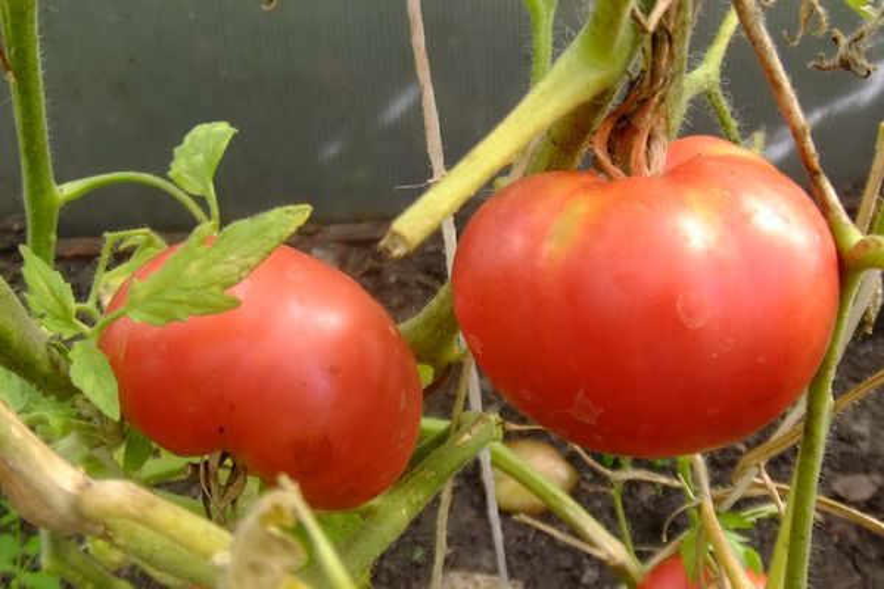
70 millimeters of clearance, enough for the ripe red tomato @ (650, 299)? Return a boolean.
false

How far back from the lens is the smaller red tomato @ (277, 382)? Use a full sentence.
The scene depth at the smaller red tomato @ (277, 382) is 419 millimeters.

Please compute the straight-line distance between the ripe red tomato @ (650, 299) and the smaller red tomato @ (277, 382). Use a full sentence.
The smaller red tomato @ (277, 382) lies at a distance from the ripe red tomato @ (650, 299) of about 113 millimeters.

Please estimate the real-world length of the smaller red tomato @ (277, 382), taking its longest visible dimension. Use a full sentence.
The longest visible dimension of the smaller red tomato @ (277, 382) is 90 millimeters.

